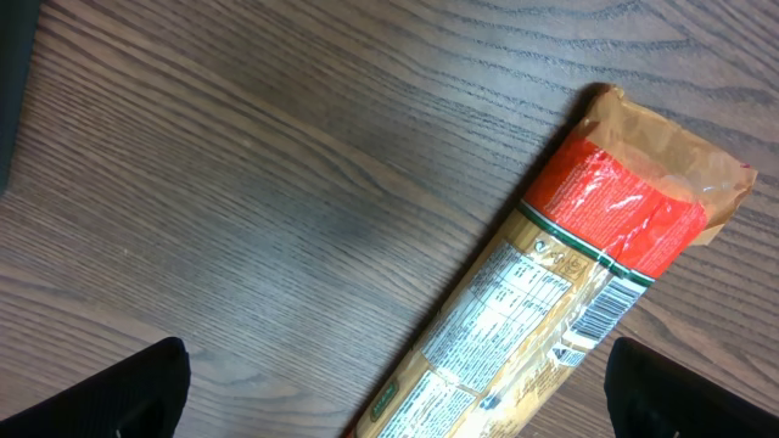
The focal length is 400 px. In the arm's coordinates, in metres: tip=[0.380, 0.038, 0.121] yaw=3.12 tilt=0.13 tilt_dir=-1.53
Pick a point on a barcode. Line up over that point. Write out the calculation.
Barcode: at (615, 299)
Spot straight below the gripper: (390, 205)
Gap right in the picture ≈ 0.116 m
Gap up in the picture ≈ -0.040 m
Picture right, in the arm's axes = (cos(yaw), sin(yaw)) = (cos(3.12), sin(3.12)) = (-1.000, 0.022)
Picture up, in the arm's axes = (-sin(yaw), cos(yaw)) = (-0.022, -1.000)
Move = gap right × picture right + gap up × picture up = 0.116 × (-1.000, 0.022) + (-0.040) × (-0.022, -1.000) = (-0.115, 0.043) m
Goal = tip + move = (0.380, 0.038) + (-0.115, 0.043) = (0.265, 0.081) m
Distance to move = √((-0.115)² + 0.043²) = 0.123 m
Lined up to begin with (within 0.02 m)? 0.123 ≥ 0.02, so no
